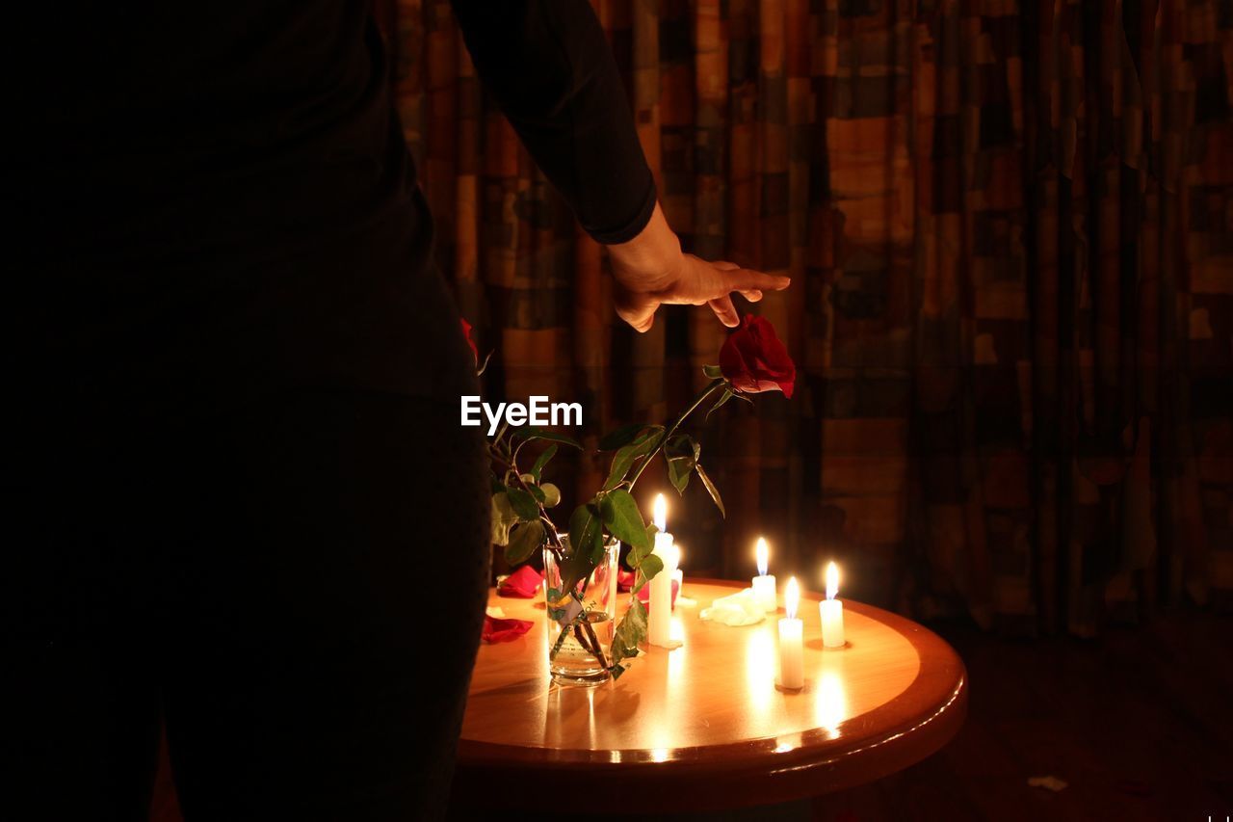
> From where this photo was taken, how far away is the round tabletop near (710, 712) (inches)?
It's about 52.0 inches away.
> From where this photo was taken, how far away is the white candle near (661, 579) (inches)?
It's about 60.0 inches away.
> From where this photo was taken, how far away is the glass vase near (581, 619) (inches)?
It's about 54.3 inches away.
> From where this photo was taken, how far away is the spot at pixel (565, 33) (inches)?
It's about 35.7 inches away.
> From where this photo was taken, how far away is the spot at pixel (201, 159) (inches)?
It's about 31.0 inches away.
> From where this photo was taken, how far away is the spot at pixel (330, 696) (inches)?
It's about 31.8 inches away.
